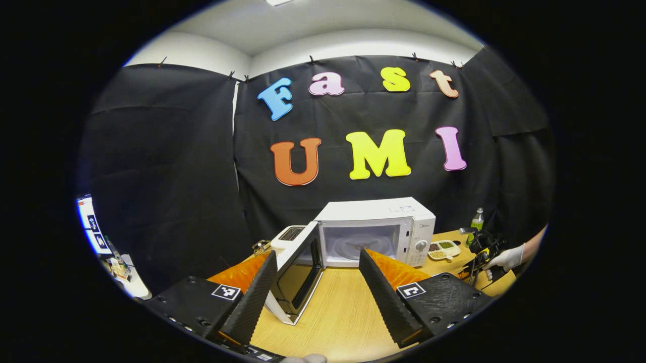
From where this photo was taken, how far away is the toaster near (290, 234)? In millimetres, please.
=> about 579 mm
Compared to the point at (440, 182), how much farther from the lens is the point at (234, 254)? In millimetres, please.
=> about 110 mm
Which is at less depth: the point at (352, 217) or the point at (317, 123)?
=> the point at (352, 217)
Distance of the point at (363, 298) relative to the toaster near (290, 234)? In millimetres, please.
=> about 372 mm
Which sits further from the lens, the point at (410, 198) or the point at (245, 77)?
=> the point at (245, 77)
